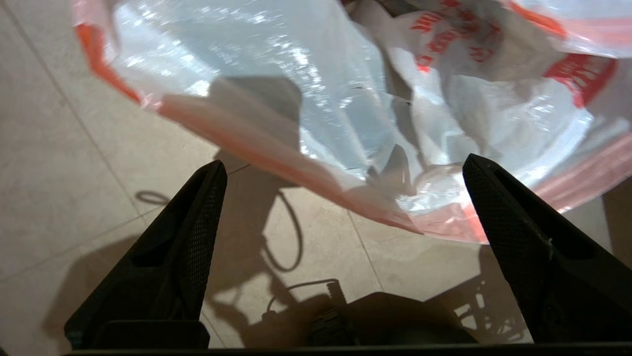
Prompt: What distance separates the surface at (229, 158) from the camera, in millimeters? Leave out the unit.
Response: 517

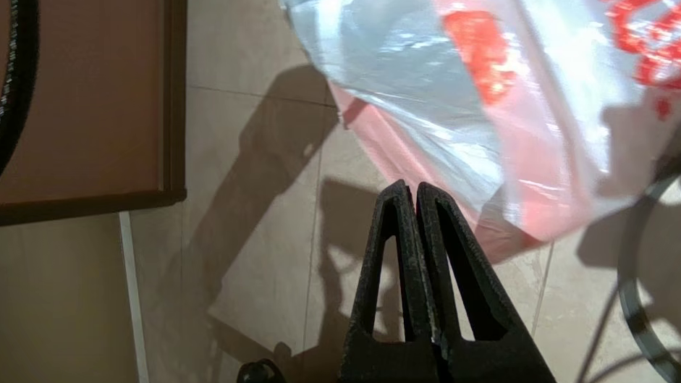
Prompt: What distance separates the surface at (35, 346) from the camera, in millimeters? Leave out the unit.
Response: 864

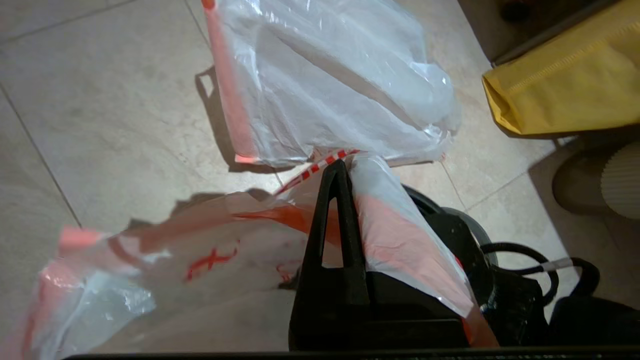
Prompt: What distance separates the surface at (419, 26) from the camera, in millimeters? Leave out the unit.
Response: 391

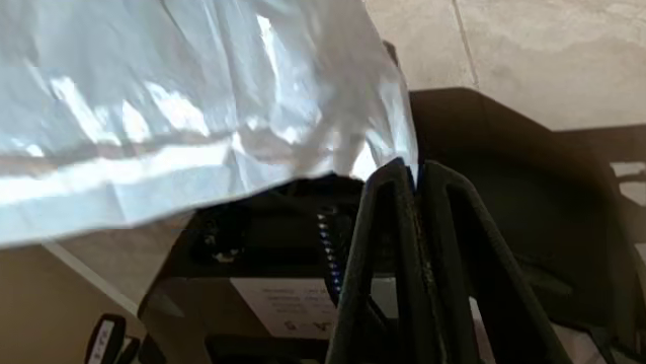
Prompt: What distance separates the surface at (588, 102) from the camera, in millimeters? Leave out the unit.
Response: 614

